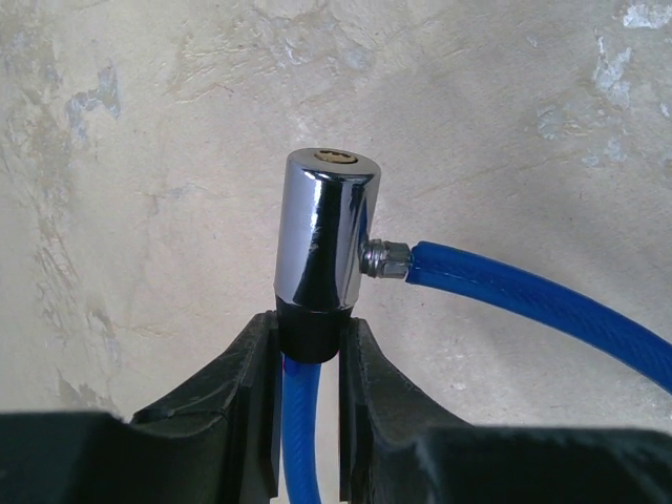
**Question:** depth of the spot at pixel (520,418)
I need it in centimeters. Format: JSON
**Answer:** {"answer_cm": 19.5}

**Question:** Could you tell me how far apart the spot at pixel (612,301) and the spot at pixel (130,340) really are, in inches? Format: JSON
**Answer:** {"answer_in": 11.2}

